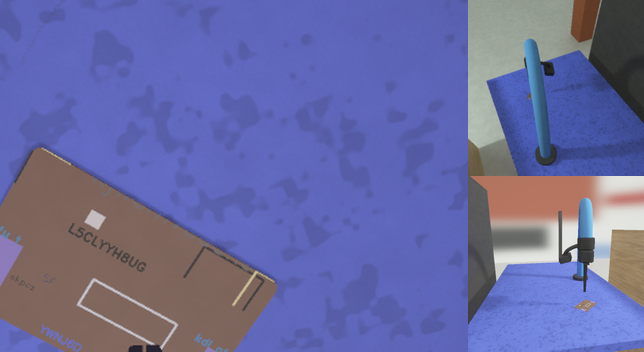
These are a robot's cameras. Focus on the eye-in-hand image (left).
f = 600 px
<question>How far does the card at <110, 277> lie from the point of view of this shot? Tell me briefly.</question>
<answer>In this image, the depth of the card at <110, 277> is roughly 7.0 inches.</answer>
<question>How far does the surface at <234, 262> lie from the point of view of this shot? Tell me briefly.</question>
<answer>In this image, the depth of the surface at <234, 262> is roughly 7.2 inches.</answer>
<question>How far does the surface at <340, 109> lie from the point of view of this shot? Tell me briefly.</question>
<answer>In this image, the depth of the surface at <340, 109> is roughly 7.0 inches.</answer>
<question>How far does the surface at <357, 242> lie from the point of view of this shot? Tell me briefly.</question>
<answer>In this image, the depth of the surface at <357, 242> is roughly 7.4 inches.</answer>
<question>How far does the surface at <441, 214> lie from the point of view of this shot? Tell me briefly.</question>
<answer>In this image, the depth of the surface at <441, 214> is roughly 7.5 inches.</answer>
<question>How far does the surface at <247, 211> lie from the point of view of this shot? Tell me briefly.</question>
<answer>In this image, the depth of the surface at <247, 211> is roughly 7.1 inches.</answer>
